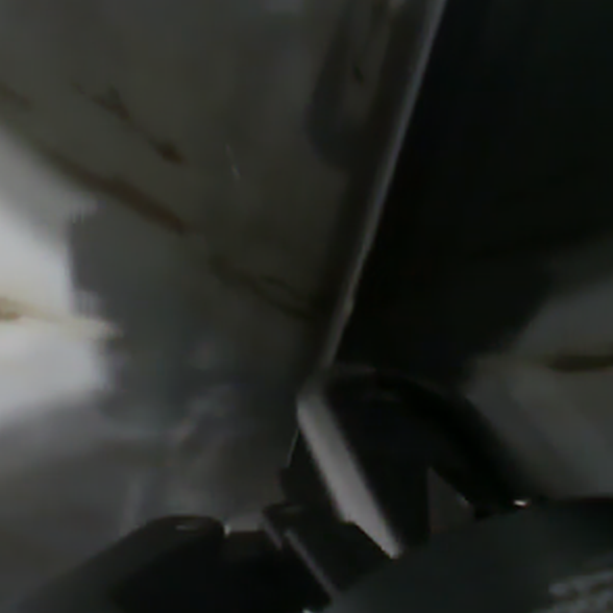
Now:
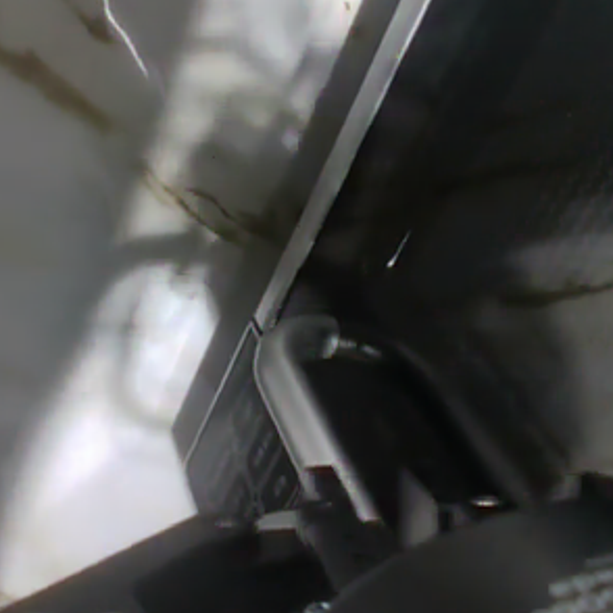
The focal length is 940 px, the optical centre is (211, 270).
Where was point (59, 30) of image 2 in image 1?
[138, 155]
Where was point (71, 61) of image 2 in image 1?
[150, 179]
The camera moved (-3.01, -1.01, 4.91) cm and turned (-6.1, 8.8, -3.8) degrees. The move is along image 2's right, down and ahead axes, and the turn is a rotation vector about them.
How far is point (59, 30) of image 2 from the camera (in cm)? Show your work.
Match in image 1: (138, 155)
Lens distortion: small
Corrected for the turn = (138, 155) rotated by (6.1, -8.8, 3.8) degrees = (-1, 38)
Disparity in x = -1 − 59 = -60 px
Pixels from centre = -1 − 211 = -212 px
Depth = (focal length × move right − pixels from centre × move ahead) ÷ disparity = (940 × (-3.01) − (-212) × 4.91) ÷ (-60) = (-2829.4 − (-1040.92)) ÷ (-60) = -1788.48 ÷ (-60) = 29.8 cm
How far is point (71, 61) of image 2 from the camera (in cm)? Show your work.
Match in image 1: (150, 179)
Lens distortion: small
Corrected for the turn = (150, 179) rotated by (6.1, -8.8, 3.8) degrees = (10, 64)
Disparity in x = 10 − 71 = -61 px
Pixels from centre = 10 − 211 = -201 px
Depth = (focal length × move right − pixels from centre × move ahead) ÷ disparity = (940 × (-3.01) − (-201) × 4.91) ÷ (-61) = (-2829.4 − (-986.91)) ÷ (-61) = -1842.49 ÷ (-61) = 30.2 cm
